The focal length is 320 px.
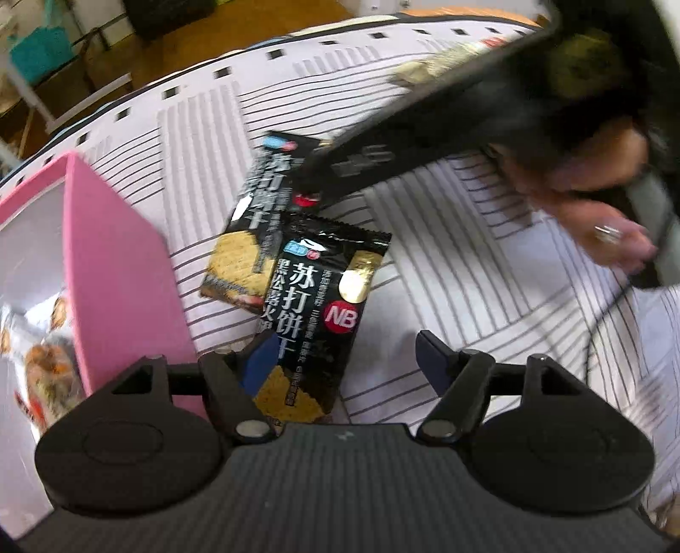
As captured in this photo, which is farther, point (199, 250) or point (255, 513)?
point (199, 250)

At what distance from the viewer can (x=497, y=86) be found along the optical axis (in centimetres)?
7.8

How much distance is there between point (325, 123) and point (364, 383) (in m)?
0.19

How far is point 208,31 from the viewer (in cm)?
90.4

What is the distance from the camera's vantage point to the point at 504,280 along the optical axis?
0.20m

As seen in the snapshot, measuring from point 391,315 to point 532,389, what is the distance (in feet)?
0.41

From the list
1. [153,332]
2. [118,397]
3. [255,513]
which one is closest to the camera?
[255,513]

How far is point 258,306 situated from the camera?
0.18m

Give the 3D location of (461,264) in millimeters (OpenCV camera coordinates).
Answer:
(78, 0, 200)

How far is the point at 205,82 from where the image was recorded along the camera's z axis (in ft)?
0.82

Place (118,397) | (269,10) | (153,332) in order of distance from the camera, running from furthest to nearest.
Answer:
(269,10), (153,332), (118,397)

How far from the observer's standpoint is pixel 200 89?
24.6 centimetres

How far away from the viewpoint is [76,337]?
0.243 ft

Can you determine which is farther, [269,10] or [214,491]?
[269,10]

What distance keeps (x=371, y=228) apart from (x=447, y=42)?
25.8 centimetres

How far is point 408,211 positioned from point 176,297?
163mm

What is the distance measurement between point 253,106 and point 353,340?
20.5cm

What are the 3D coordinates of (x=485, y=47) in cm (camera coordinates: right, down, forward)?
(13.0, -19.9, 22.0)

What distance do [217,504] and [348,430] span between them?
3.1 cm

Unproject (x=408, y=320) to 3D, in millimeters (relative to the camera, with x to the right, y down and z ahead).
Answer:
(39, 35, 188)

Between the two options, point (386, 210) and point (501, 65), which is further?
point (386, 210)

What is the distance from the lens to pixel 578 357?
0.18 meters

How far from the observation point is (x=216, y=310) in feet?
0.62
